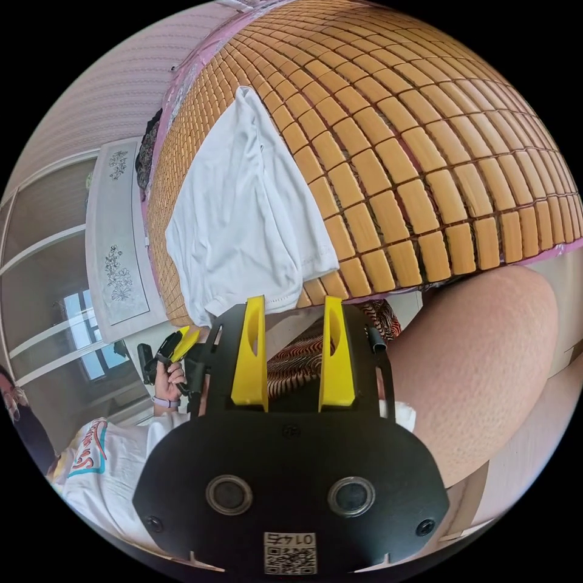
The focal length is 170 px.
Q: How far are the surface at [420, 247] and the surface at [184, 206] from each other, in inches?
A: 16.0 inches
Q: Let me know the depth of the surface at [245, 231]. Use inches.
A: 7.9 inches
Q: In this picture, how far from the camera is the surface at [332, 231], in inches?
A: 5.6 inches
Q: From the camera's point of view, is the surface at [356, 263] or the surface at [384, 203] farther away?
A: the surface at [356, 263]
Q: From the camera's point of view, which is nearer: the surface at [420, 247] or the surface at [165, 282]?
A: the surface at [420, 247]
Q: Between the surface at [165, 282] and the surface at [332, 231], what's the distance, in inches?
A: 34.1 inches
